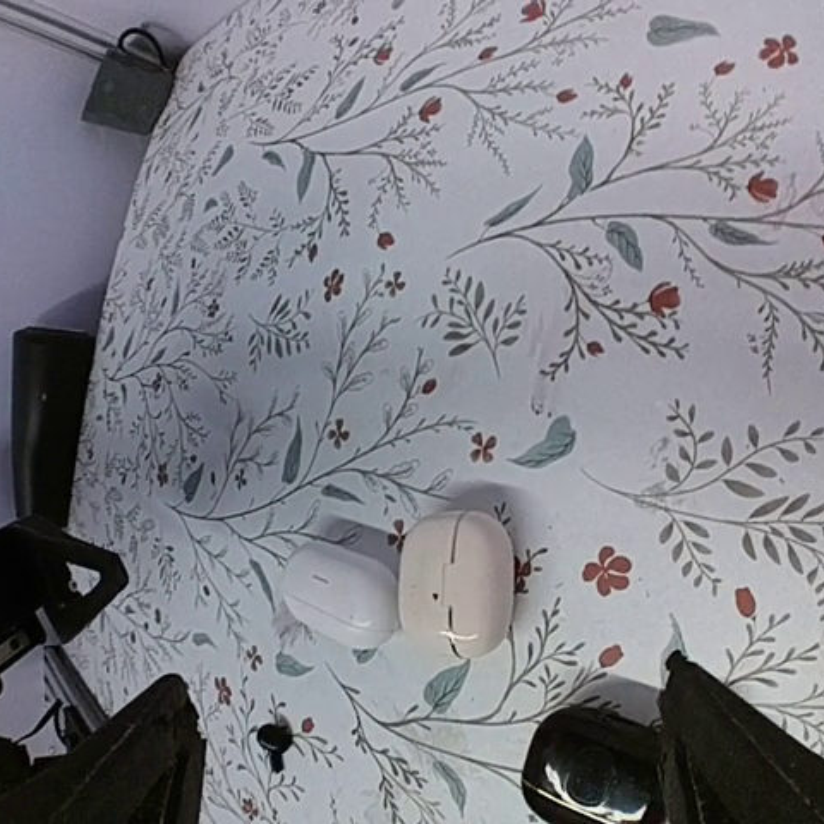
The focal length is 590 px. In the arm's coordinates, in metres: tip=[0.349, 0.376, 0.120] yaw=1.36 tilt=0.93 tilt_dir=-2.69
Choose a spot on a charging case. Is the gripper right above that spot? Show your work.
Charging case: pixel (459, 553)
Where the gripper would land: (638, 624)
Offset right in the image ≈ -0.055 m
Offset up in the image ≈ 0.027 m
Image right, in the arm's axes = (cos(yaw), sin(yaw)) = (cos(1.36), sin(1.36)) = (0.209, 0.978)
Image up, in the arm's axes = (-sin(yaw), cos(yaw)) = (-0.978, 0.209)
Move = offset right · image right + offset up · image up = -0.055 · (0.209, 0.978) + 0.027 · (-0.978, 0.209) = (-0.038, -0.048) m
Target = tip + move = (0.349, 0.376) + (-0.038, -0.048) = (0.311, 0.328) m
Length of the move = √((-0.038)² + (-0.048)²) = 0.061 m
Lined up (within 0.02 m)? 0.061 ≥ 0.02, so no
